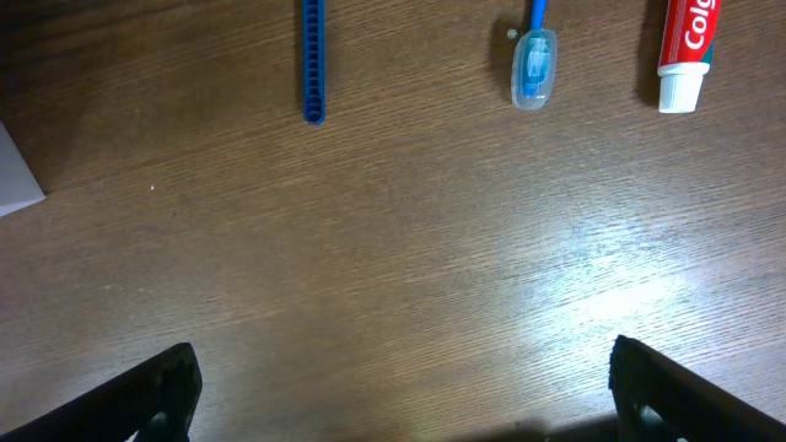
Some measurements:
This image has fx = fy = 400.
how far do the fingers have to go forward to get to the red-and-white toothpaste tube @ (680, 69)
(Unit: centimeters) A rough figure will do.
15 cm
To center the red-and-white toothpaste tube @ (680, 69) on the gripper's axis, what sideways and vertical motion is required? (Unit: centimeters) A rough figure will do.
Right: 15 cm and up: 6 cm
